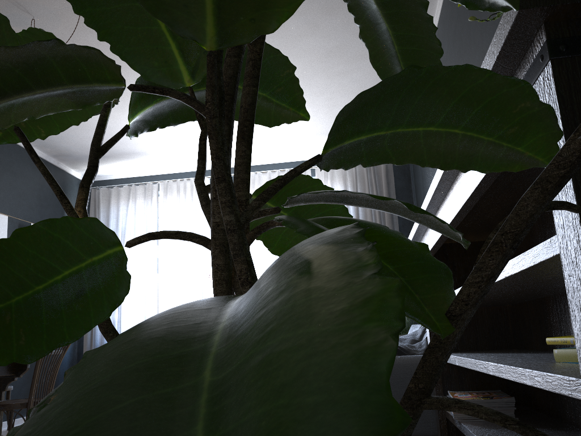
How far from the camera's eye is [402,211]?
38 cm

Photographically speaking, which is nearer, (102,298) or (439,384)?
(102,298)

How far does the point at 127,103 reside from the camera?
482 cm

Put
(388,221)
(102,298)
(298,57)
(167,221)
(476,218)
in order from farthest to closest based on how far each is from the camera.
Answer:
(167,221), (388,221), (298,57), (476,218), (102,298)

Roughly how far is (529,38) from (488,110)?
0.47 metres

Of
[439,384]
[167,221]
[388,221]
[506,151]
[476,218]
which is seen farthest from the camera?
[167,221]

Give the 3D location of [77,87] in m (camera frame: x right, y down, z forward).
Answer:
(-0.16, -0.11, 0.38)

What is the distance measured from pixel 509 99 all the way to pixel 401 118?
8 cm

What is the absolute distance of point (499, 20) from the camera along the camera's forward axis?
2.30 metres

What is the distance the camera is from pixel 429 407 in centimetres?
31

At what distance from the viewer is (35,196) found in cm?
573

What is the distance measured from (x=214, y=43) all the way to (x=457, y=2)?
355 mm

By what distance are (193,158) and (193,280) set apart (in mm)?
1518

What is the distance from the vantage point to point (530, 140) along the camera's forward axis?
413mm

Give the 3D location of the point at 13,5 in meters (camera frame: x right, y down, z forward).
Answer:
(-1.87, -1.49, 3.40)

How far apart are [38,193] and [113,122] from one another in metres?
1.40

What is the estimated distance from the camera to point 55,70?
362 millimetres

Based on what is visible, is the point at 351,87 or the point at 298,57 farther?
the point at 351,87

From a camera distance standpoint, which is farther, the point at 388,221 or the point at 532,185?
the point at 388,221

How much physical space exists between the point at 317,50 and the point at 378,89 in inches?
156

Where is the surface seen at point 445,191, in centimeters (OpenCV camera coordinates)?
(48, -11, 158)

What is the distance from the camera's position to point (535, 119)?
0.40 meters

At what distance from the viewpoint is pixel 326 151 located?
1.25 feet
